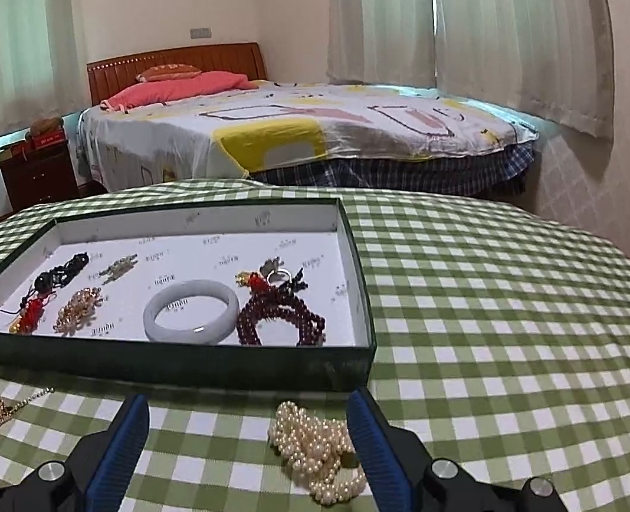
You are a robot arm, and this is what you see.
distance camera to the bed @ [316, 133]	66 cm
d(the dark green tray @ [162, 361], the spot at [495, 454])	19 cm
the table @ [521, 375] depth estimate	20 cm
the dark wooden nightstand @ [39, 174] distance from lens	164 cm
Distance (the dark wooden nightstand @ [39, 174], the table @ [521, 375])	232 cm
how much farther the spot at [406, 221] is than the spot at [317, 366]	22 cm
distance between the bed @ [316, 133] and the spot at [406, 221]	34 cm
